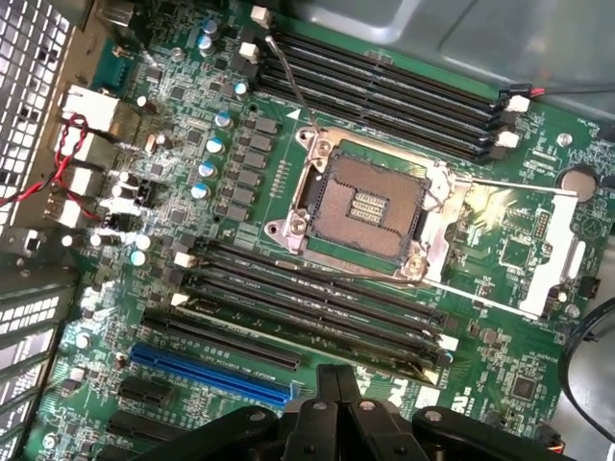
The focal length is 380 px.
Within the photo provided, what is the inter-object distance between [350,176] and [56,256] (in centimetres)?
17.0

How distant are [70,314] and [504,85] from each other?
0.279 m

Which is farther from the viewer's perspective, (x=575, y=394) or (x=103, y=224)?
(x=575, y=394)

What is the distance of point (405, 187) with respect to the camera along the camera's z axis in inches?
8.53

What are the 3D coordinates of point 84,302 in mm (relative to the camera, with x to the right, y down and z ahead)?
(-126, 38, 213)

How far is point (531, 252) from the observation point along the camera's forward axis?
0.725 feet

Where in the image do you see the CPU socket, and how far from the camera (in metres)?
(370, 206), 0.218 metres

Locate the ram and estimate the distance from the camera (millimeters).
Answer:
[307, 337], 203 millimeters

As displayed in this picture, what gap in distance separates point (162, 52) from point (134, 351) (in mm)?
168

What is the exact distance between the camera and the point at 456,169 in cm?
22.0

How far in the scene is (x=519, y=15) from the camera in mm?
163

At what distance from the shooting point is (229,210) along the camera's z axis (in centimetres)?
20.9

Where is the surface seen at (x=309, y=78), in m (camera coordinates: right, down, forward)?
(0.002, -0.089, 0.213)

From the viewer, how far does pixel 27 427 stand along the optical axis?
0.209 meters

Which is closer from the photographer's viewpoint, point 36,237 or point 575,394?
point 36,237

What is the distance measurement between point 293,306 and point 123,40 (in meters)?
0.175

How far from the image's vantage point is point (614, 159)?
0.730ft

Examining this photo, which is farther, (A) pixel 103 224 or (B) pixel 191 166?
(B) pixel 191 166

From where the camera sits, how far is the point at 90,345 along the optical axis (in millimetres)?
213
